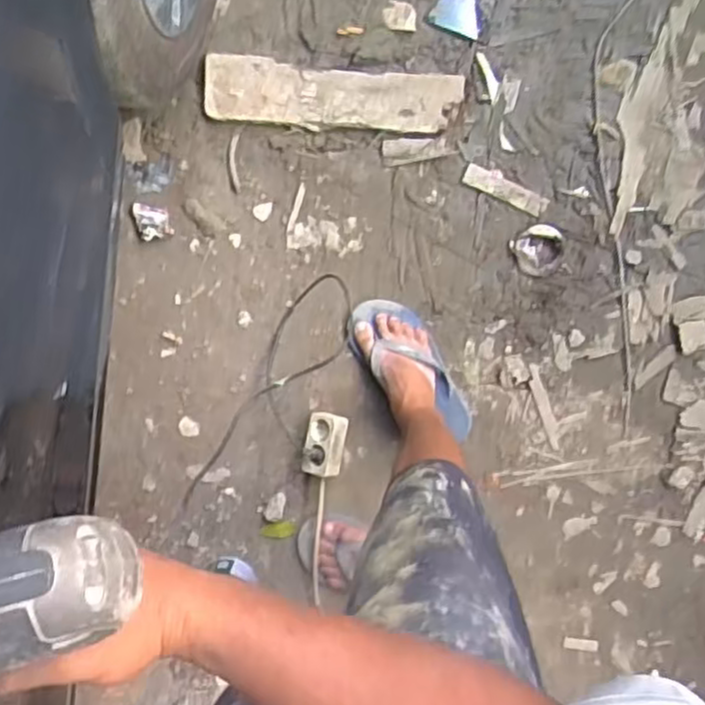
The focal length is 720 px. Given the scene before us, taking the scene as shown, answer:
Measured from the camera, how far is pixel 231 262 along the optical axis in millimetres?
1247

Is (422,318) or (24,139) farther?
(422,318)

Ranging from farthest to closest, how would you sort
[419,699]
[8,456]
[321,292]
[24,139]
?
[321,292], [8,456], [24,139], [419,699]

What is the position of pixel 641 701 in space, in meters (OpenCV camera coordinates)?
(0.134, 0.161, 0.330)

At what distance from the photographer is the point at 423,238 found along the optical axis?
4.103ft

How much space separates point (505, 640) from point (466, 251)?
31.13 inches

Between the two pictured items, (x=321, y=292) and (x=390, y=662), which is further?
(x=321, y=292)

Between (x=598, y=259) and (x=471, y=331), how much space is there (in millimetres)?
248

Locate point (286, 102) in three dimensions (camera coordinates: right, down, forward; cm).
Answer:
(-11.0, -41.3, 120.4)

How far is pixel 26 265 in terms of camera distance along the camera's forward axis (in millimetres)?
615

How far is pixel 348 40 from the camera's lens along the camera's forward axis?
1.197 meters

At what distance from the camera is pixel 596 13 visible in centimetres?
119.9

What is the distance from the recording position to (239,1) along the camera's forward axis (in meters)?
1.210

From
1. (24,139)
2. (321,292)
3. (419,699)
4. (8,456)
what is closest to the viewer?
(419,699)

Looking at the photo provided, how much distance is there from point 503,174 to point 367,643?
98.6 centimetres

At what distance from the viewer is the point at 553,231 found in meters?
1.221

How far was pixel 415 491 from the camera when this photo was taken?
78.7 cm

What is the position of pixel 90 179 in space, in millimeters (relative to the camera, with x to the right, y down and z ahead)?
(-265, -175, 737)

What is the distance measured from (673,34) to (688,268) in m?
0.387

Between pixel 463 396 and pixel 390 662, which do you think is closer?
pixel 390 662

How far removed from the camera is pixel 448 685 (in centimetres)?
37.2

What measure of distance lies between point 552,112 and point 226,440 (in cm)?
79.7

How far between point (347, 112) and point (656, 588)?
102.3cm
